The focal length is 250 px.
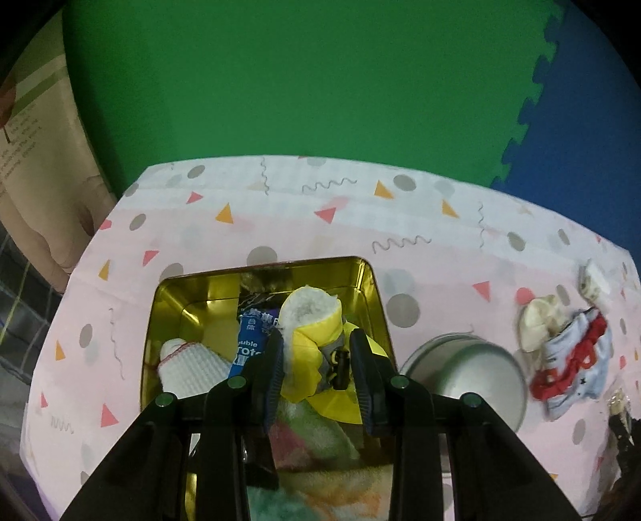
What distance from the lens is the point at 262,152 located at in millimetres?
345

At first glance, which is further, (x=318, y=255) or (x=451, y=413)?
(x=318, y=255)

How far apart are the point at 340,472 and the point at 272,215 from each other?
25.3 cm

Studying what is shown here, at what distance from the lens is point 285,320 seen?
4.58 inches

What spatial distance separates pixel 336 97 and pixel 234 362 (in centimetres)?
31.4

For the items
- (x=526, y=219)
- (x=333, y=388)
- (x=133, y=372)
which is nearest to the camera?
(x=333, y=388)

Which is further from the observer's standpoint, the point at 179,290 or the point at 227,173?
the point at 227,173

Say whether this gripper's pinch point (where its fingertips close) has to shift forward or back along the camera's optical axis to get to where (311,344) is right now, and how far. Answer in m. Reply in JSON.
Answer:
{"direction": "back", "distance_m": 0.021}

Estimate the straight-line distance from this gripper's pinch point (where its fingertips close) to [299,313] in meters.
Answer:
0.023

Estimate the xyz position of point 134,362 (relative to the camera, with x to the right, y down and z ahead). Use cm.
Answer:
(-18.1, 8.8, 17.9)

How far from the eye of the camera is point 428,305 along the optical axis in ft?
0.688

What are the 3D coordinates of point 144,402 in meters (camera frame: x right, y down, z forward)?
(-0.124, 0.092, 0.125)

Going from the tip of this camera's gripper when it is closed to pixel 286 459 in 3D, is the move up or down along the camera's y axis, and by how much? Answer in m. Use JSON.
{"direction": "down", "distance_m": 0.075}

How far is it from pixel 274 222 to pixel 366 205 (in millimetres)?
107

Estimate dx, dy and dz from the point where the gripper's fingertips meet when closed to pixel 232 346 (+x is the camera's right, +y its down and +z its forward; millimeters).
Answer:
(-73, 28, 64)

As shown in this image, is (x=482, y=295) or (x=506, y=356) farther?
(x=482, y=295)

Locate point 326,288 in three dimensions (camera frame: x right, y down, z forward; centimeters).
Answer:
(0.6, 1.4, 21.0)

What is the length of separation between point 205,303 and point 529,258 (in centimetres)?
38.1

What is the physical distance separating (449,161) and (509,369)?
287 millimetres

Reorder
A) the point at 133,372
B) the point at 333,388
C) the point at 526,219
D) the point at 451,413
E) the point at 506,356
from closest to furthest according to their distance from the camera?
the point at 451,413 < the point at 333,388 < the point at 506,356 < the point at 133,372 < the point at 526,219

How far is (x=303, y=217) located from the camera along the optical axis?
0.270 meters

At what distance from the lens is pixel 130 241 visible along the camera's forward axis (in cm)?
26.5

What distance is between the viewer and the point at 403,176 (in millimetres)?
305

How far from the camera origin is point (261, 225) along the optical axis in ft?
0.871

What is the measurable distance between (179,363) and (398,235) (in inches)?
9.23

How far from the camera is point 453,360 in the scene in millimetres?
147

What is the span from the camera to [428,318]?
0.204 meters
